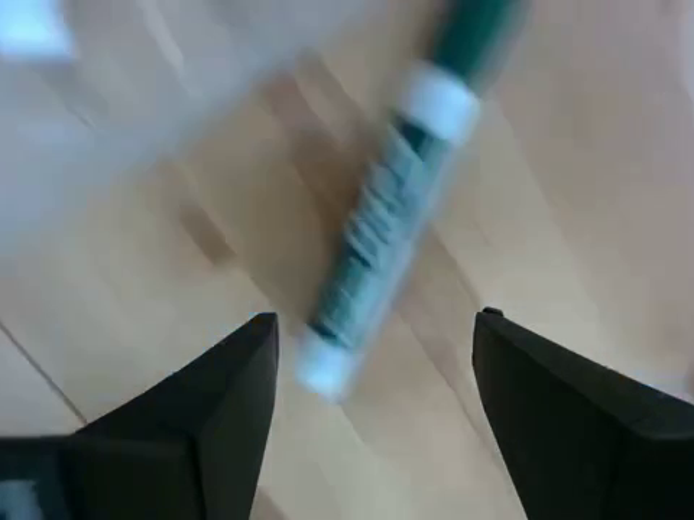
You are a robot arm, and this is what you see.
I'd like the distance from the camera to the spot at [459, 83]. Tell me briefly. 12.3 cm.
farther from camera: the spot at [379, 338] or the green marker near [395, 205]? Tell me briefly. Looks like the spot at [379, 338].
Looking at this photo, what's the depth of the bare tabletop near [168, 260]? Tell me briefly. Depth: 14.8 cm.
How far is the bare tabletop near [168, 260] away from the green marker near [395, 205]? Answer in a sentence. They're about 7.4 cm apart.
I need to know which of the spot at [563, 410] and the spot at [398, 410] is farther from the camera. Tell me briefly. Farther: the spot at [398, 410]
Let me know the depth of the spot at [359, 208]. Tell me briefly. Looks like 13.9 cm.
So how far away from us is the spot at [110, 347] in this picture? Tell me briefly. Maybe 16.0 cm.
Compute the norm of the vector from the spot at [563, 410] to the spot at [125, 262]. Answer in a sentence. It's about 13.1 cm.
